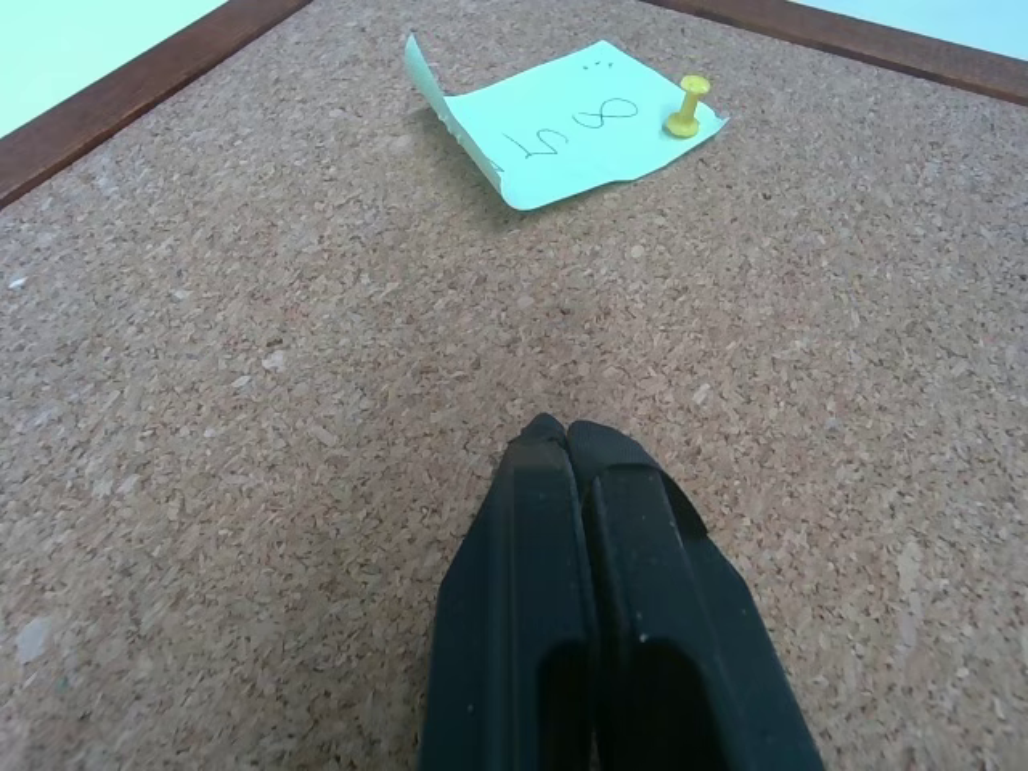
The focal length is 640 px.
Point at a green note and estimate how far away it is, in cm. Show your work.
Position in the image: (562, 124)
Edge pixels: (441, 121), (719, 131)
Size in the image = sqrt((719 - 441)^2 + (131 - 121)^2) = 278 px
Actual size: about 6.8 cm
Depth = focal length * actual size / size in the image = 640 * 6.8 / 278 = 15.7 cm
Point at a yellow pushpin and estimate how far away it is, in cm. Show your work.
Position in the image: (693, 100)
Edge pixels: (677, 137), (700, 76)
Size in the image = sqrt((700 - 677)^2 + (137 - 76)^2) = 65 px
Actual size: about 1.4 cm
Depth = focal length * actual size / size in the image = 640 * 1.4 / 65 = 13.8 cm
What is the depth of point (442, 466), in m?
0.103
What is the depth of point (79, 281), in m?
0.124
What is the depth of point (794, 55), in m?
0.175
